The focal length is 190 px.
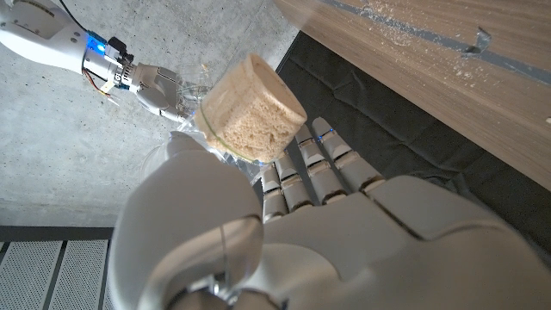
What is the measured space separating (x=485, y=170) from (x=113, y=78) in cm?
73.0

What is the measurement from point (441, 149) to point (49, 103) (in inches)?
49.88

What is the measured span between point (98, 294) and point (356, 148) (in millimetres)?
1384

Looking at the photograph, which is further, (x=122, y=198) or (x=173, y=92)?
(x=122, y=198)

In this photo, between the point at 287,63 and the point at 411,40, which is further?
the point at 287,63

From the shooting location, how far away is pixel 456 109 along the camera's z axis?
333mm

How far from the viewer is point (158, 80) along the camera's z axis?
1.361 ft

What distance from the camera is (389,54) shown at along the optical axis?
1.204 ft

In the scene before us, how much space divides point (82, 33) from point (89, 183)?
96.7 centimetres

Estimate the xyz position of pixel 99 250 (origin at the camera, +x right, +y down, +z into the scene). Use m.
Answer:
(-1.013, 0.488, 1.129)

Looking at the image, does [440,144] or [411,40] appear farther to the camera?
[440,144]

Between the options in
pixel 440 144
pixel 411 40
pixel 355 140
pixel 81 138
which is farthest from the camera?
pixel 81 138

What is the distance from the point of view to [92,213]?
44.55 inches

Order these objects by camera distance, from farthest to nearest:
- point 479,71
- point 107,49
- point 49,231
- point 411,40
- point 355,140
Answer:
point 49,231 > point 355,140 > point 107,49 > point 411,40 > point 479,71

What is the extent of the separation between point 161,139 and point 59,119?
1.197 feet

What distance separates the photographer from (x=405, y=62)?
34.5cm

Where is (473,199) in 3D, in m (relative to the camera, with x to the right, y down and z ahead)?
(0.385, 0.069, 0.364)

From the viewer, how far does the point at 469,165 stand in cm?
37.9

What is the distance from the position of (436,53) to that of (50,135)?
1263 mm

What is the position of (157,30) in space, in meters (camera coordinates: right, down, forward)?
(-0.430, -0.447, 0.720)

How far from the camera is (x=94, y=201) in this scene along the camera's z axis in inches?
42.71

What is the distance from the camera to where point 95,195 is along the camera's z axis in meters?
1.067

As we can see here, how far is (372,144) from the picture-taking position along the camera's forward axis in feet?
1.724
